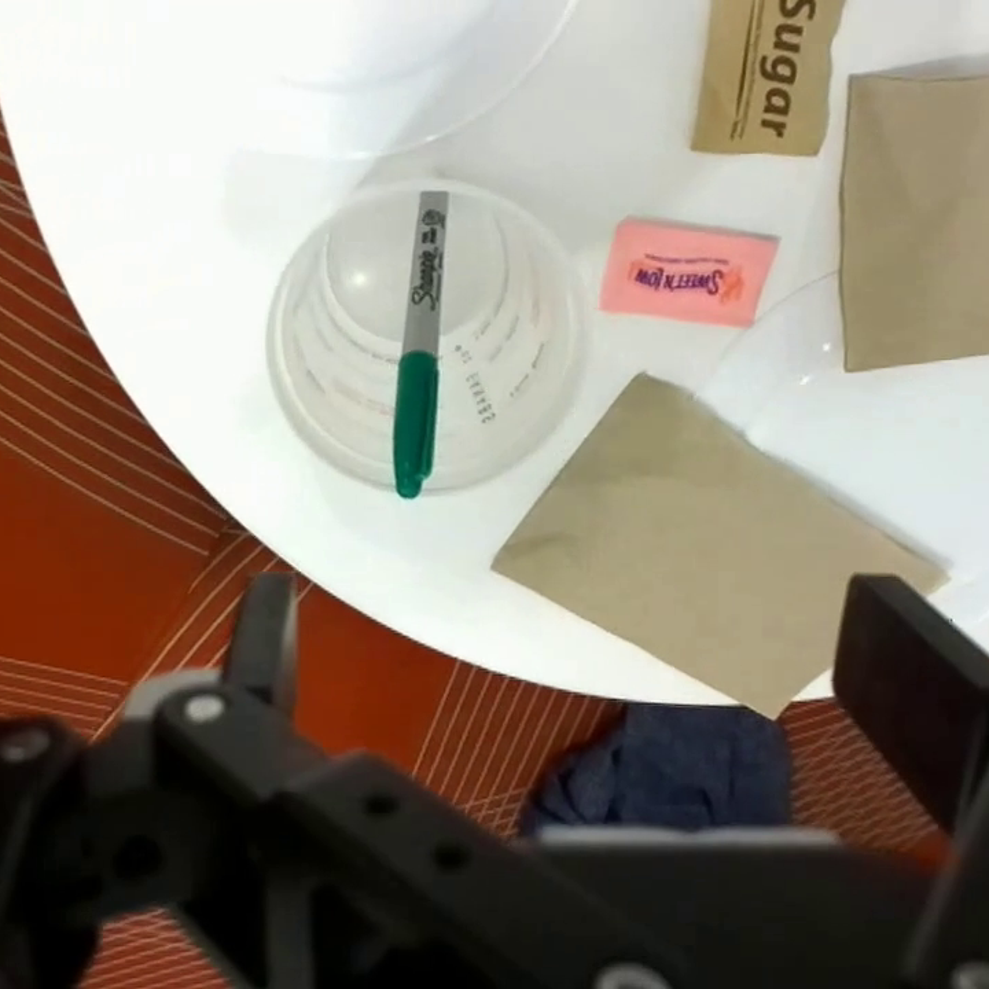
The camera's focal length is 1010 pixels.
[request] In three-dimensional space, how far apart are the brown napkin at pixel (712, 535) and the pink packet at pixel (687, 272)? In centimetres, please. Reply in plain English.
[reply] The straight-line distance between the brown napkin at pixel (712, 535) and the pink packet at pixel (687, 272) is 11.5 centimetres.
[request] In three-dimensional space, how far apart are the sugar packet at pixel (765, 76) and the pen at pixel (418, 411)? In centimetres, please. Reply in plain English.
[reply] The straight-line distance between the sugar packet at pixel (765, 76) and the pen at pixel (418, 411) is 18.5 centimetres.
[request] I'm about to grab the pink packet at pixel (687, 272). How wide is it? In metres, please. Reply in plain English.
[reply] Edge to edge, the pink packet at pixel (687, 272) spans 0.036 metres.
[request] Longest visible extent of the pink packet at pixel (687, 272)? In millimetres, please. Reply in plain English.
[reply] Tip to tip, the pink packet at pixel (687, 272) measures about 61 millimetres.
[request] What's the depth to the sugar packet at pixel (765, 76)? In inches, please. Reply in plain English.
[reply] The sugar packet at pixel (765, 76) sits 14.0 inches from the camera.
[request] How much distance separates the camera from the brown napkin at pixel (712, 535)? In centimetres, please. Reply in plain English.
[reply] From where the picture was taken, the brown napkin at pixel (712, 535) is about 43.4 centimetres away.
